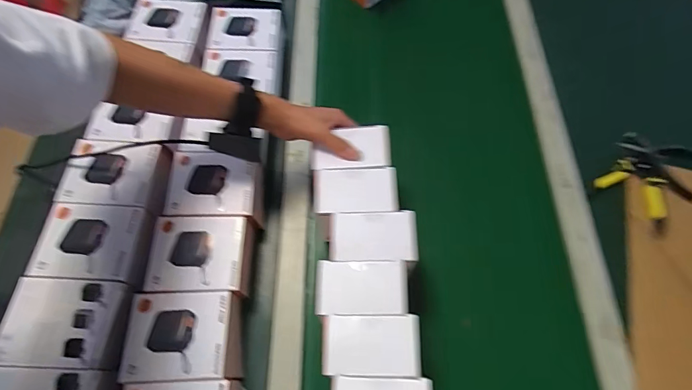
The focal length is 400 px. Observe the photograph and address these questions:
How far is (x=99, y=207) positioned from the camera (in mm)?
529

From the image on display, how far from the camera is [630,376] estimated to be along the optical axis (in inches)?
19.88

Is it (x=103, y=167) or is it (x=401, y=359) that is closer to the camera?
(x=401, y=359)

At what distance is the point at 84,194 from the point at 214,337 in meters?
0.263

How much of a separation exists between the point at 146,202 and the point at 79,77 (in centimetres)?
20.9

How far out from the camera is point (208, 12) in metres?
0.688

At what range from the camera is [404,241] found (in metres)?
0.475

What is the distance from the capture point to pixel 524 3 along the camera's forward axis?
852mm

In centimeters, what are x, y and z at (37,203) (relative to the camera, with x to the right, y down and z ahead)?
(-47.3, 1.3, 62.8)

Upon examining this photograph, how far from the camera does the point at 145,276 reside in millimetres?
495

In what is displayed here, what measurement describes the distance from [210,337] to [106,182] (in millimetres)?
257

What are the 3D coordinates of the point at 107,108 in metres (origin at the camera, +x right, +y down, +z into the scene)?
(-0.336, -0.122, 0.572)

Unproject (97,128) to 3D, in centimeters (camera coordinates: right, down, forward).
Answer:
(-35.3, -9.5, 57.8)

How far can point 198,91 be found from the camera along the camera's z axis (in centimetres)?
46.2

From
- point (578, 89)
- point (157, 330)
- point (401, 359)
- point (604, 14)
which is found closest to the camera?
point (401, 359)

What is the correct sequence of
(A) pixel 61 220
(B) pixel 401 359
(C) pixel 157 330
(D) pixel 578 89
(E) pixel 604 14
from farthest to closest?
(D) pixel 578 89 → (E) pixel 604 14 → (A) pixel 61 220 → (C) pixel 157 330 → (B) pixel 401 359

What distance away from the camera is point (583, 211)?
611 mm

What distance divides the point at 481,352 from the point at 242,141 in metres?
0.419

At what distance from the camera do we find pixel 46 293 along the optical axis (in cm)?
48.6

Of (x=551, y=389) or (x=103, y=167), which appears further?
(x=103, y=167)

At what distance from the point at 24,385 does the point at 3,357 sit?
42 millimetres

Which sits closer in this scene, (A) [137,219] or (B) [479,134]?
(A) [137,219]

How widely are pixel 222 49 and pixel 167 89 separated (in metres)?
0.242
